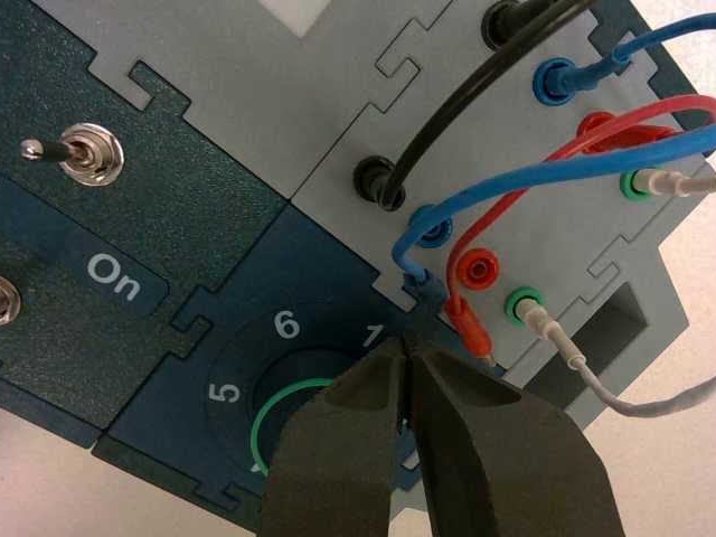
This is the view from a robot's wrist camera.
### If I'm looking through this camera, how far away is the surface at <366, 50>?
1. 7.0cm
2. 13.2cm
2

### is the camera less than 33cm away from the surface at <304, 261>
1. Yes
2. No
1

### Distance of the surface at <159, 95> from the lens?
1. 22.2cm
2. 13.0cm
2

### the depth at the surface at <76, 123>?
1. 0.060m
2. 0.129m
2

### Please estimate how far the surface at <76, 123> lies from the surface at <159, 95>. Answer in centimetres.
2.3cm

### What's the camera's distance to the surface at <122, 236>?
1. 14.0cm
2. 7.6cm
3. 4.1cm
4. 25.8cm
1

